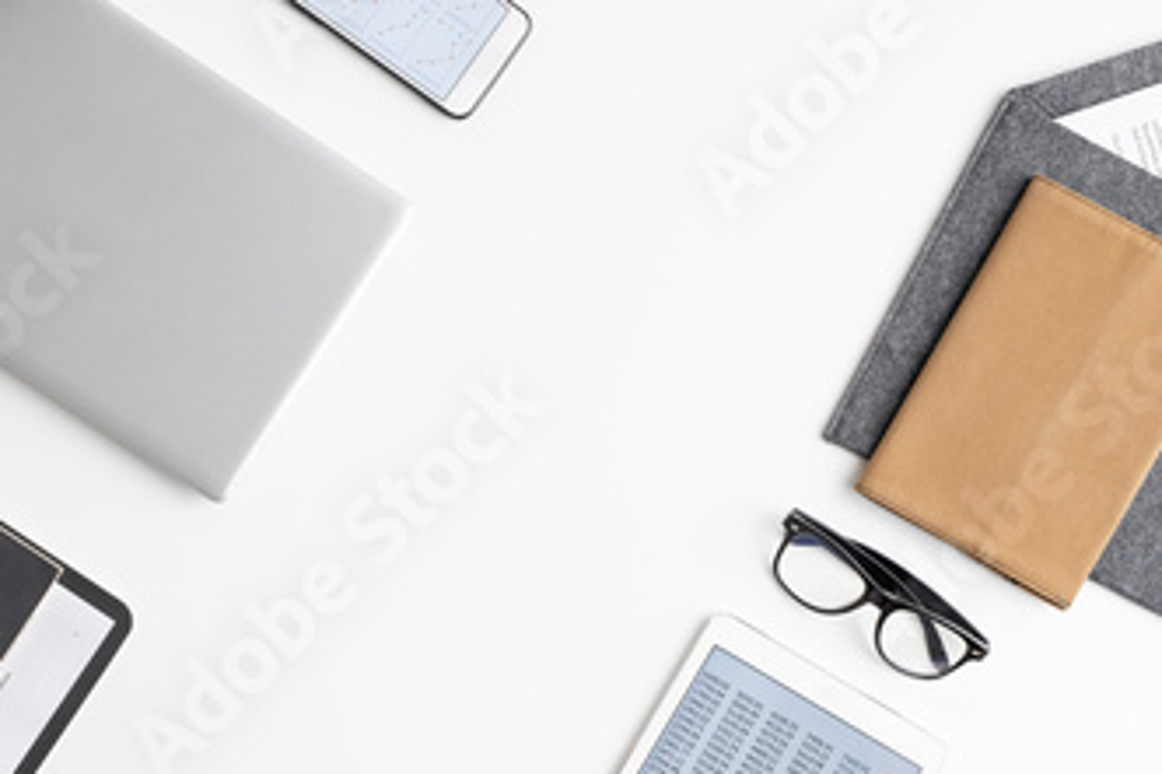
[request] Taking 3 m as the threshold, is the eyeglasses frame located at x=883, y=593 beyond it from the camera? Reply YES or NO.
[reply] NO
[request] Taking 2.1 m as the threshold, is the black eyeglasses located at x=880, y=586 beyond it from the camera? Reply YES or NO.
[reply] NO
[request] Taking 3.5 m as the threshold, is the brown notebook cover located at x=1055, y=390 beyond it from the camera? Reply YES or NO.
[reply] NO
